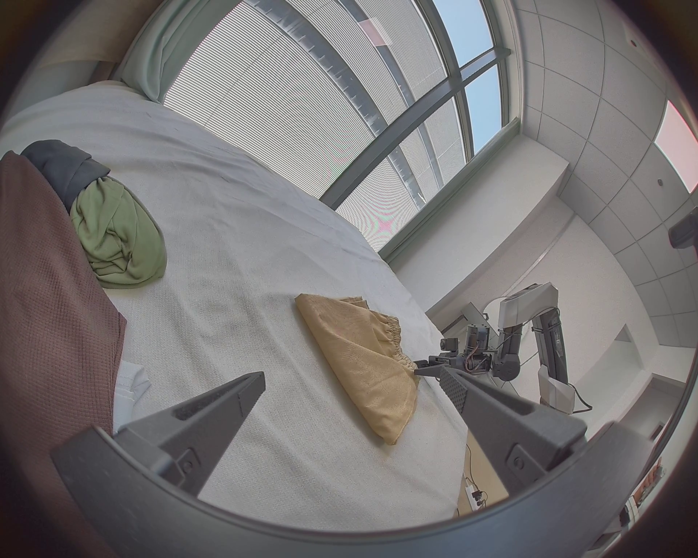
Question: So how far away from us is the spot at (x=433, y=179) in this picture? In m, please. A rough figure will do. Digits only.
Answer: 1.8

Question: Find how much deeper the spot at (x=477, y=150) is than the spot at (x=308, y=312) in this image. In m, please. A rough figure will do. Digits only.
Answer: 1.5

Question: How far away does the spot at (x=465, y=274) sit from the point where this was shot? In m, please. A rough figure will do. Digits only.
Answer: 1.8

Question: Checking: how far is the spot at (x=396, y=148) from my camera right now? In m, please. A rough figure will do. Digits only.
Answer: 1.3

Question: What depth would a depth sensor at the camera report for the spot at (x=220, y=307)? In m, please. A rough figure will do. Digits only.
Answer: 0.2

